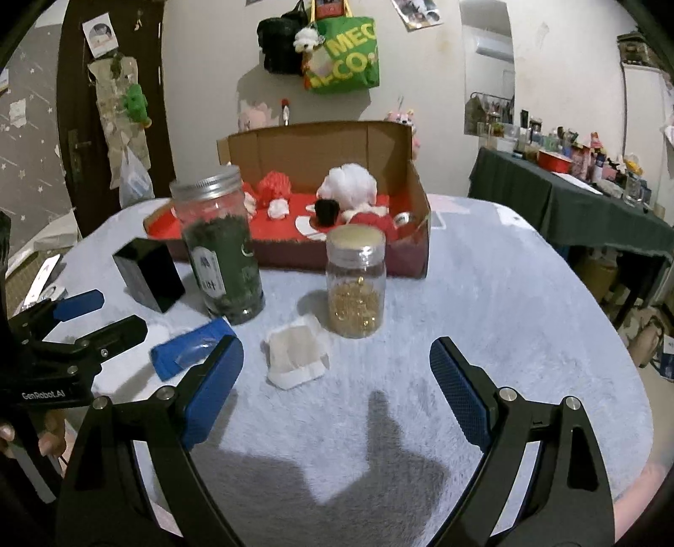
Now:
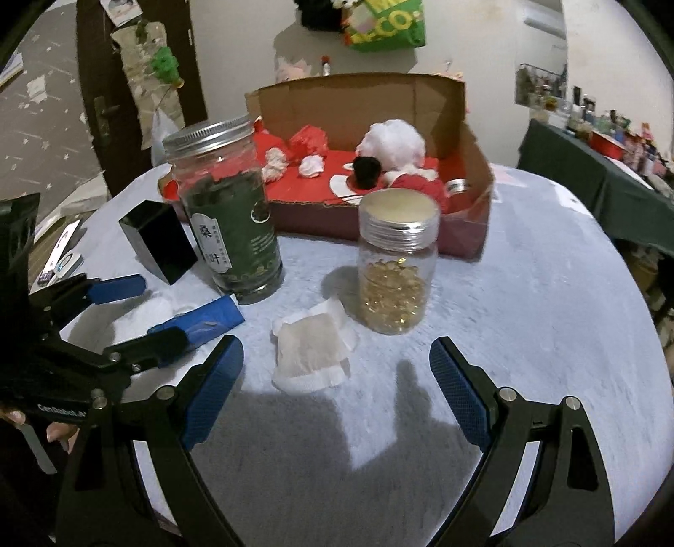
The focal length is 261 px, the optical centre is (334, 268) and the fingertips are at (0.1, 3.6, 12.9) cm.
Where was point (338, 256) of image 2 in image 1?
[308, 283]
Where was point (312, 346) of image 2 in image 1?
[297, 348]
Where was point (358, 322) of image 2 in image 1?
[330, 331]
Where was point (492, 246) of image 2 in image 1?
[436, 264]
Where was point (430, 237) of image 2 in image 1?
[379, 257]
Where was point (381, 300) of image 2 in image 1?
[347, 310]
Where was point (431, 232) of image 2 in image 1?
[380, 253]
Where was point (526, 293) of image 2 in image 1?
[469, 298]
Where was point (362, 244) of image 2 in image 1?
[329, 270]
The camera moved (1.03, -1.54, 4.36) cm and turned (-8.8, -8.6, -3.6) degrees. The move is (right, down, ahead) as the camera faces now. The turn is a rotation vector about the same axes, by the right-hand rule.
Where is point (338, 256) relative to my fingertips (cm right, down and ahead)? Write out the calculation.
In image 1: (308, 283)
Lens distortion: small
Corrected for the turn = (308, 283) rotated by (8.8, 8.6, 3.6) degrees = (348, 242)
Parallax in y = 242 - 256 = -14 px
Pixels from centre = 242 - 268 = -26 px
Depth = (focal length * move down - pixels from centre * move ahead) / parallax = (261 * (-1.54) - (-26) * 4.36) / (-14) = (-401.94 - (-113.36)) / (-14) = -288.58 / (-14) = 20.6 cm
Right of the camera = (x - centre x) * depth / focal length = (338 - 334) * 20.6 / 261 = 0.3 cm
Down from the camera = (y - centre y) * depth / focal length = (256 - 268) * 20.6 / 261 = -0.9 cm
Offset = (right, down, depth) - fingertips = (0.3, -0.9, 20.6) - (0.1, 3.6, 12.9) = (0.2, -4.5, 7.7) cm
Between the fingers? no
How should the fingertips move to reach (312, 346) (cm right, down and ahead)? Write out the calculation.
In image 1: (297, 348)
Lens distortion: small
Corrected for the turn = (297, 348) rotated by (8.8, 8.6, 3.6) degrees = (334, 304)
Parallax in y = 304 - 346 = -42 px
Pixels from centre = 304 - 268 = 36 px
Depth = (focal length * move down - pixels from centre * move ahead) / parallax = (261 * (-1.54) - 36 * 4.36) / (-42) = (-401.94 - 156.96) / (-42) = -558.9 / (-42) = 13.3 cm
Right of the camera = (x - centre x) * depth / focal length = (312 - 334) * 13.3 / 261 = -1.1 cm
Down from the camera = (y - centre y) * depth / focal length = (346 - 268) * 13.3 / 261 = 4.0 cm
Offset = (right, down, depth) - fingertips = (-1.1, 4.0, 13.3) - (0.1, 3.6, 12.9) = (-1.2, 0.4, 0.4) cm
Between the fingers? yes
